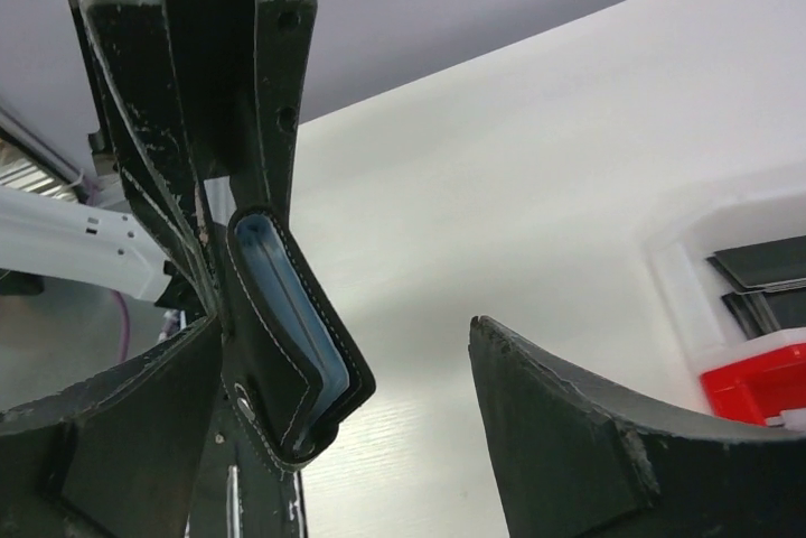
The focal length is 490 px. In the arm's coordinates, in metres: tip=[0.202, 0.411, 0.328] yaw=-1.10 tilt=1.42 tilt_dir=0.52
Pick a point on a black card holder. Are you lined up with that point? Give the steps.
Black card holder: pixel (297, 374)
Spot straight below the gripper: (346, 328)
Gap right in the picture ≈ -0.013 m
Gap up in the picture ≈ -0.016 m
Picture right, in the arm's axes = (cos(yaw), sin(yaw)) = (cos(-1.10), sin(-1.10)) = (0.454, -0.891)
Picture up, in the arm's axes = (-sin(yaw), cos(yaw)) = (0.891, 0.454)
Move = gap right × picture right + gap up × picture up = -0.013 × (0.454, -0.891) + (-0.016) × (0.891, 0.454) = (-0.020, 0.004) m
New position = tip + move = (0.202, 0.411) + (-0.020, 0.004) = (0.182, 0.415) m
Length of the move = √((-0.020)² + 0.004²) = 0.02040 m
Lined up (within 0.02 m)? 0.02040 ≥ 0.02, so no
